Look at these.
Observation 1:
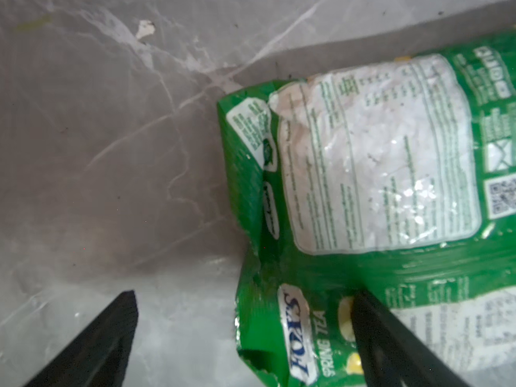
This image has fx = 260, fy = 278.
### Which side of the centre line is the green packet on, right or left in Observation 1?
Right

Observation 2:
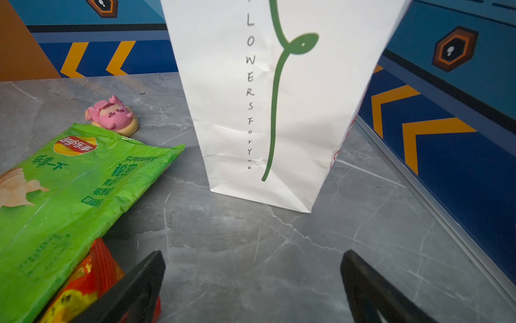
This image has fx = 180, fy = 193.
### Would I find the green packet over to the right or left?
Left

